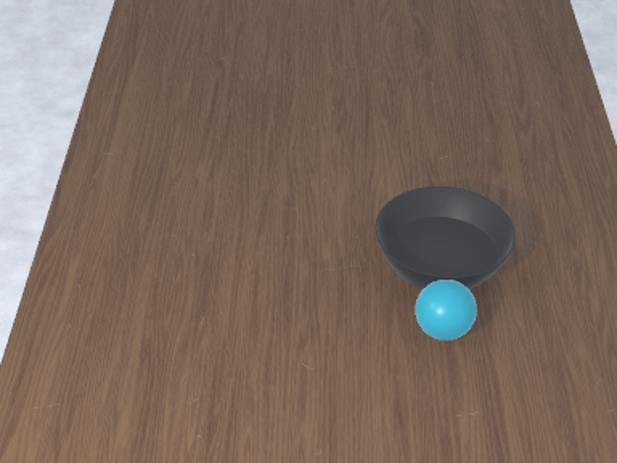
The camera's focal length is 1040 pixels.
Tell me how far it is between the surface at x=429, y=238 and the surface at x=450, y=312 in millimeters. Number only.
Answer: 120
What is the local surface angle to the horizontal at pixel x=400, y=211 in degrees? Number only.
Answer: 66
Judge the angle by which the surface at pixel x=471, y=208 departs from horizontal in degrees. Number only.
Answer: 66
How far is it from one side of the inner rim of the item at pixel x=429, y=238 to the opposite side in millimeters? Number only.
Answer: 109
